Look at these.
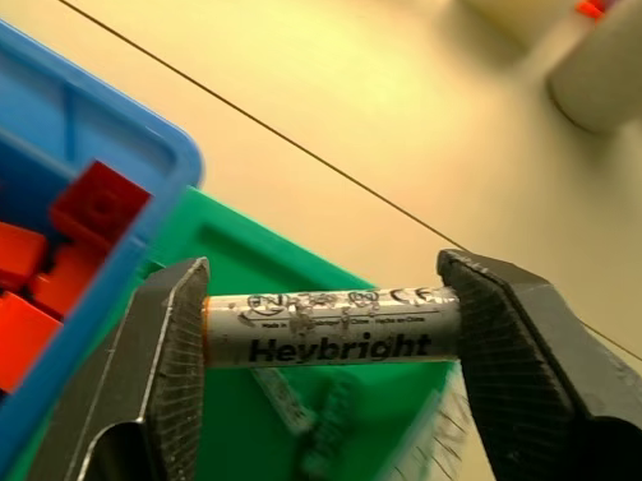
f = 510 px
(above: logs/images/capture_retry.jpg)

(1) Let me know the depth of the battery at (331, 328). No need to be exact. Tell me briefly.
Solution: The depth is 4 in.
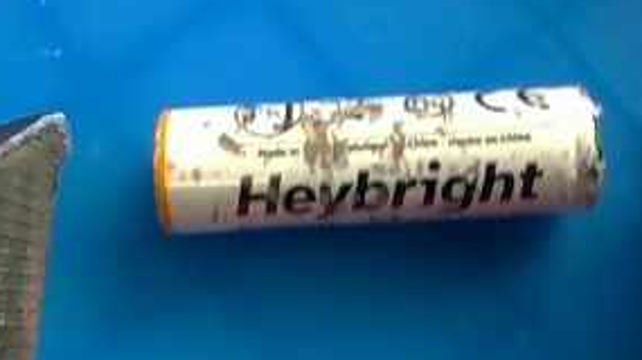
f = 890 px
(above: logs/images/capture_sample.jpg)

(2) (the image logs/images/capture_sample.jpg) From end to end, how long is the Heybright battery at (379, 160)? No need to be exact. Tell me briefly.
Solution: That's around 2 in.
